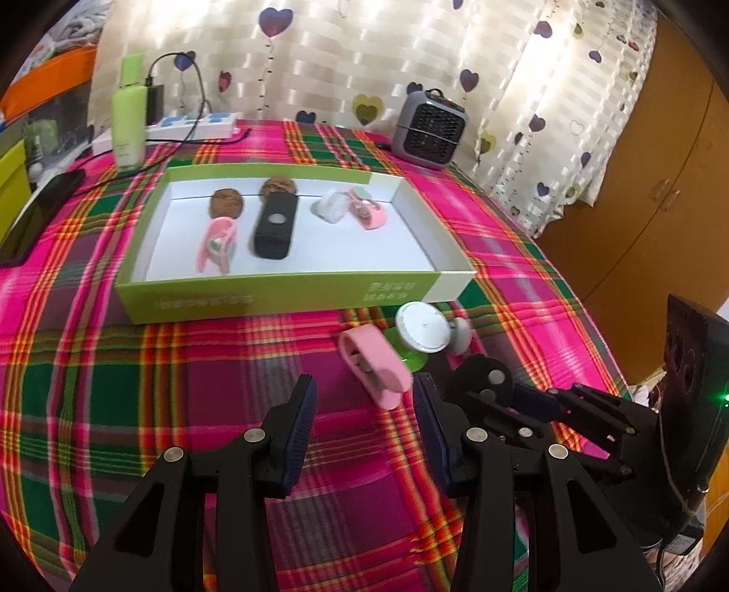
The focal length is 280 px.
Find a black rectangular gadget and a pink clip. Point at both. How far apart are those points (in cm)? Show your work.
Black rectangular gadget: pixel (273, 225), depth ≈ 18.6 cm
Pink clip: pixel (375, 364), depth ≈ 14.2 cm
Gap in the image plane ≈ 11.3 cm
Depth gap = 18.6 - 14.2 = 4.4 cm
Distance = √(gap in the image plane² + depth gap²) = √(11.3² + 4.4²) = 12.1 cm
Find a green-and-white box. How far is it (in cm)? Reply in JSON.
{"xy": [291, 291], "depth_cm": 15.4}
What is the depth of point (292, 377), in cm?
14.7
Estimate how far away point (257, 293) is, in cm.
14.6
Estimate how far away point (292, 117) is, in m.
0.44
